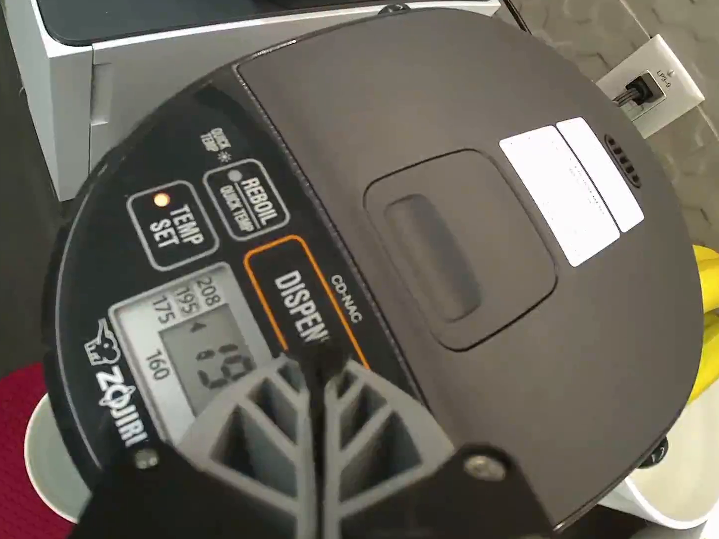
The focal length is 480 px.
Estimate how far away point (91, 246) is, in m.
0.119
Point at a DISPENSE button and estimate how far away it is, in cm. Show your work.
Pixel: (295, 294)
Endpoints: (272, 324), (333, 294)
Span in the image = √((333 - 272)² + (324 - 294)²) = 68 px
Actual span ≈ 1.9 cm
Distance = focal length × actual span / span in the image = 480 × 1.9 / 68 = 13.4 cm
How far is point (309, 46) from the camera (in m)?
0.174
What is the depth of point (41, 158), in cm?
44.0
